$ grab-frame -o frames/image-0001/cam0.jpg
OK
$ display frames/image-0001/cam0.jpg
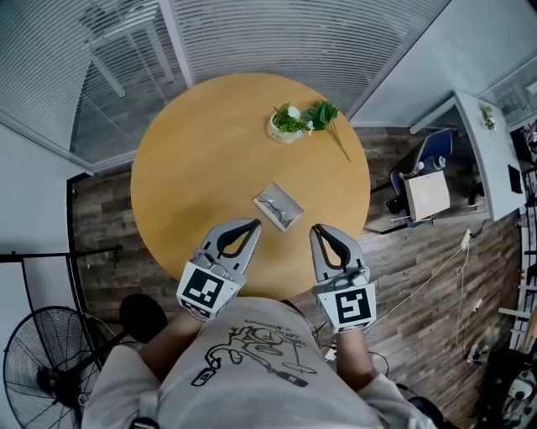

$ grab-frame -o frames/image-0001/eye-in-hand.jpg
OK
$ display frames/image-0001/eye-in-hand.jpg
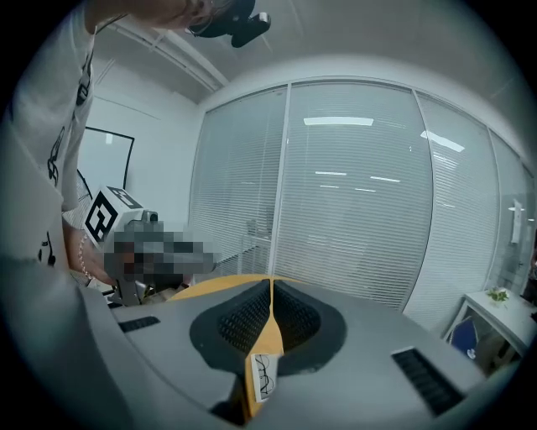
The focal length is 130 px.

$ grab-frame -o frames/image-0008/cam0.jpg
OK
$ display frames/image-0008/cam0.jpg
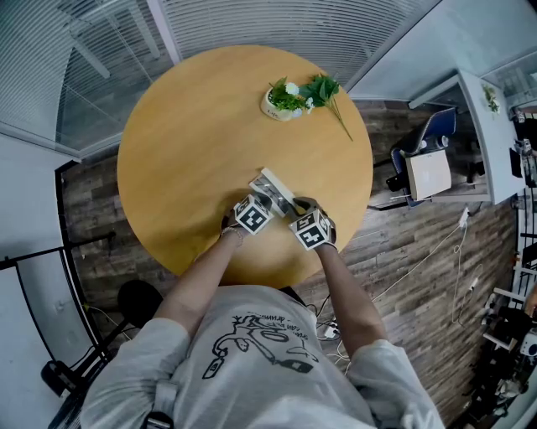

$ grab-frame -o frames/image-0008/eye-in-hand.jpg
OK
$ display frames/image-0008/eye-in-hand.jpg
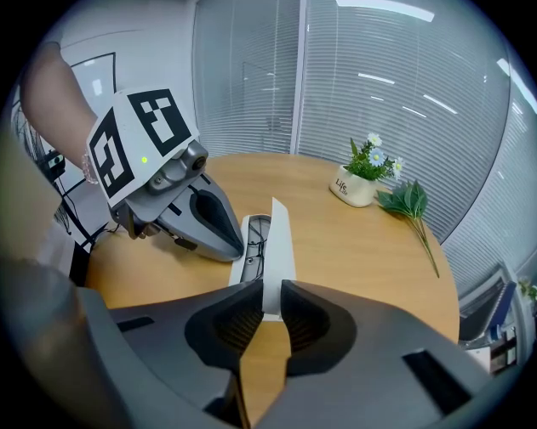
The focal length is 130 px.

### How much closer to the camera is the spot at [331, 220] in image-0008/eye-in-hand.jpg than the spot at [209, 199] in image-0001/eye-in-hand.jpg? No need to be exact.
1079 mm

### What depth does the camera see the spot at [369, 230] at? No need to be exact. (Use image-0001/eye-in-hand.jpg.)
707 mm

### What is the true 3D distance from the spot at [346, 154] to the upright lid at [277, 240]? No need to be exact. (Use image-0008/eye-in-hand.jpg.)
704 mm

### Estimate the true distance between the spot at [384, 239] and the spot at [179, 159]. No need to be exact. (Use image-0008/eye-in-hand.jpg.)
379 mm

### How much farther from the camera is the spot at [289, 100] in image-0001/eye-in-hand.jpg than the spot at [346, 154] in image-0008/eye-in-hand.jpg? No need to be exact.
439 mm

